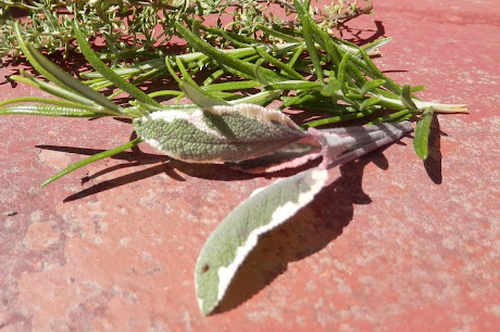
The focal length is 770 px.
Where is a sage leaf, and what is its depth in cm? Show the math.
Location: (220, 132)
Endpoints: (137, 132), (309, 135)
Apparent span = sqrt((309 - 137)**2 + (135 - 132)**2) = 172 px
Physical span ~ 4.0 cm
Depth = focal length * physical span / apparent span = 770 * 4.0 / 172 = 17.9 cm
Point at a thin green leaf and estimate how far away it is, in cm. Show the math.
Location: (249, 231)
Endpoints: (196, 294), (314, 167)
Apparent span = sqrt((314 - 196)**2 + (294 - 167)**2) = 173 px
Physical span ~ 3.7 cm
Depth = focal length * physical span / apparent span = 770 * 3.7 / 173 = 16.5 cm
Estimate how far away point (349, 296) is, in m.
0.163
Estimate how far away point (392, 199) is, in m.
0.187
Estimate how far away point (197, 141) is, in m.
0.179
